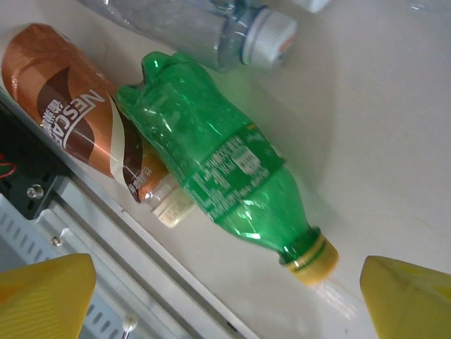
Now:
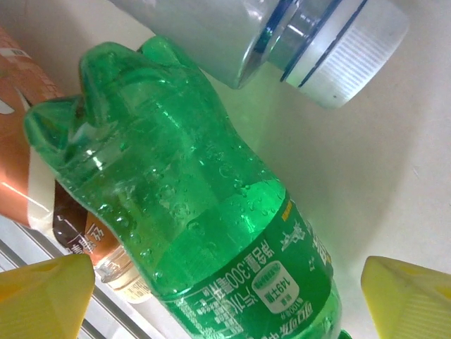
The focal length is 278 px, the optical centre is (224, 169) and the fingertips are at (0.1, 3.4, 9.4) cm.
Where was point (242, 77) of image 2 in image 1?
[219, 62]
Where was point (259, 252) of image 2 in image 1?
[234, 140]
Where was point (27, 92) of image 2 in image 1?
[110, 92]
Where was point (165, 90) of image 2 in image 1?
[182, 71]
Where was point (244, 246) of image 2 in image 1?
[225, 137]
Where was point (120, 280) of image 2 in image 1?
[160, 208]
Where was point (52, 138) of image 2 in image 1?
[128, 101]
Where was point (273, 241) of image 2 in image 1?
[241, 136]
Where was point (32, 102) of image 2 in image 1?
[113, 98]
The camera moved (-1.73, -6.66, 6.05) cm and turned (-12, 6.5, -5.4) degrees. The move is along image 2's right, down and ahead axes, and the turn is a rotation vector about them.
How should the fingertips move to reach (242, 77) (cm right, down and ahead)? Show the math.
Same point in image 1: (219, 62)
Lens distortion: small
With the camera's turn undone = (219, 62) rotated by (12, -6.5, 5.4) degrees = (199, -15)
Shift in y = -15 - 77 = -92 px
Pixels from centre = -15 - 169 = -184 px
Depth = (focal length * move down - pixels from centre * move ahead) / shift = (278 * (-6.66) - (-184) * 6.05) / (-92) = (-1851.48 - (-1113.2)) / (-92) = -738.28 / (-92) = 8.0 cm
Right of the camera = (x - centre x) * depth / focal length = (242 - 224) * 8.0 / 278 = 0.5 cm
Down from the camera = (y - centre y) * depth / focal length = (77 - 169) * 8.0 / 278 = -2.6 cm
From the fingertips = (right, down, depth) - fingertips = (0.5, -2.6, 8.0) - (0.1, 3.4, 9.4) = (0.4, -6.0, -1.4) cm
Between the fingers? no
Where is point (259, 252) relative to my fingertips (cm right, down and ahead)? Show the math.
Same point in image 1: (234, 140)
Lens distortion: small
With the camera's turn undone = (234, 140) rotated by (12, -6.5, 5.4) degrees = (208, 78)
Shift in y = 78 - 252 = -174 px
Pixels from centre = 78 - 169 = -91 px
Depth = (focal length * move down - pixels from centre * move ahead) / shift = (278 * (-6.66) - (-91) * 6.05) / (-174) = (-1851.48 - (-550.55)) / (-174) = -1300.93 / (-174) = 7.5 cm
Right of the camera = (x - centre x) * depth / focal length = (259 - 224) * 7.5 / 278 = 0.9 cm
Down from the camera = (y - centre y) * depth / focal length = (252 - 169) * 7.5 / 278 = 2.2 cm
From the fingertips = (right, down, depth) - fingertips = (0.9, 2.2, 7.5) - (0.1, 3.4, 9.4) = (0.8, -1.2, -1.9) cm
Between the fingers? no
